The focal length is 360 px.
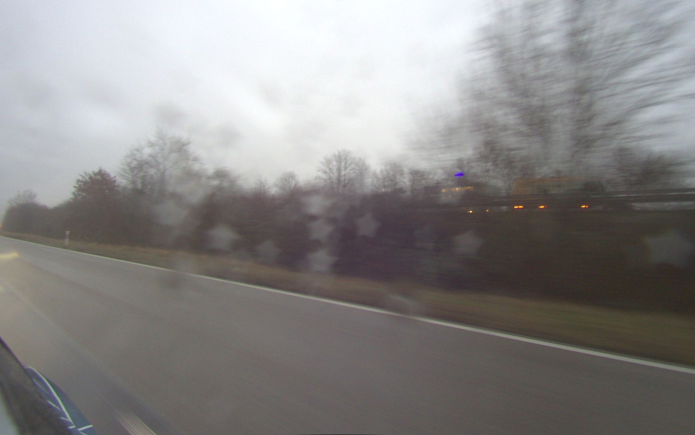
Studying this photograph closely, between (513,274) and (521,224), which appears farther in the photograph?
(521,224)

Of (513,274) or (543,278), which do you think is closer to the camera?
(543,278)

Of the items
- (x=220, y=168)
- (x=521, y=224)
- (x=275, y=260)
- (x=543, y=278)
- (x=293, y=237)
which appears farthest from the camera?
(x=220, y=168)

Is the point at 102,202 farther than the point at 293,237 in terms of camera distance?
Yes

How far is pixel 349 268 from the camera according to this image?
1274 cm

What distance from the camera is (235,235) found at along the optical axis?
16175mm

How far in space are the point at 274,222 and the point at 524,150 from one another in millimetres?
9431

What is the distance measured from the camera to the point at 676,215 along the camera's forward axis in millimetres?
9475

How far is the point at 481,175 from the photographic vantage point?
35.7 ft

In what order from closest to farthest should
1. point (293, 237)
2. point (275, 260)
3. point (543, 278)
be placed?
point (543, 278), point (293, 237), point (275, 260)

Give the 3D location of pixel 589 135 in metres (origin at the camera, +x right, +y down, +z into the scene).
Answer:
(6.26, -2.00, 9.13)

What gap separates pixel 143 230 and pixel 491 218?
81.4ft

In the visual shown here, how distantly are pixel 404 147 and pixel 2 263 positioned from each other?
16148 millimetres

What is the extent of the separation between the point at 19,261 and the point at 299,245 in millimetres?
11518

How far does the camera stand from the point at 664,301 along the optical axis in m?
7.14

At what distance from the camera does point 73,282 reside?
926cm

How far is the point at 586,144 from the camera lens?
997cm

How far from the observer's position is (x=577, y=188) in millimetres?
10591

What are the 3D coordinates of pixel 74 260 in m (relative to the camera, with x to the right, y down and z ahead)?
(-11.08, 1.78, 14.97)

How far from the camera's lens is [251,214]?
19825 millimetres

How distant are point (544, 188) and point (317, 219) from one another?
9049 mm

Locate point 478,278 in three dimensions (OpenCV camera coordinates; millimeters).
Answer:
(3860, 1720, 10228)

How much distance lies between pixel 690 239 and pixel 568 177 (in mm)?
3081
